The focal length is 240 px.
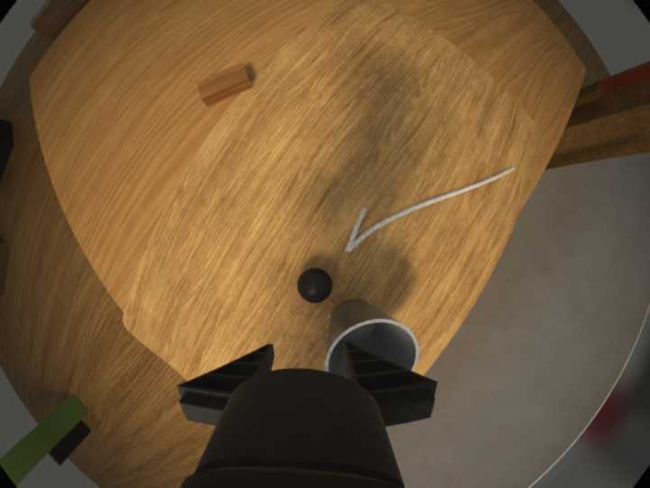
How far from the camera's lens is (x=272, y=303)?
28.9cm

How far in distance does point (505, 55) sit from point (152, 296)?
741 mm

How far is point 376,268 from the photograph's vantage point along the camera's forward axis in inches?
11.57

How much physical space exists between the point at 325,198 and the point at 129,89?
37.2cm

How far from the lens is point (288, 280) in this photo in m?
0.288

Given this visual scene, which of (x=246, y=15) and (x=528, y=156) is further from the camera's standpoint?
(x=528, y=156)

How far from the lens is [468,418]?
1.298ft

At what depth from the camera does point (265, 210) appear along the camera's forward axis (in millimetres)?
280

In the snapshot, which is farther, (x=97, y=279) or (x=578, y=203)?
(x=97, y=279)

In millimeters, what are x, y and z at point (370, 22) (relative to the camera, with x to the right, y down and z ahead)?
(71, -344, 264)

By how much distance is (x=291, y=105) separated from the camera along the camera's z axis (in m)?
0.271

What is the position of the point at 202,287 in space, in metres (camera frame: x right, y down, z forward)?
(-0.156, 0.056, 0.282)

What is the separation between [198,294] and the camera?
282mm

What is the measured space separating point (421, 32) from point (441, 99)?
138 mm

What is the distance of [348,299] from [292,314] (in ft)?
0.239

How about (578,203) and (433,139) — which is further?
(578,203)

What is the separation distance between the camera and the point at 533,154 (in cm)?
29.9
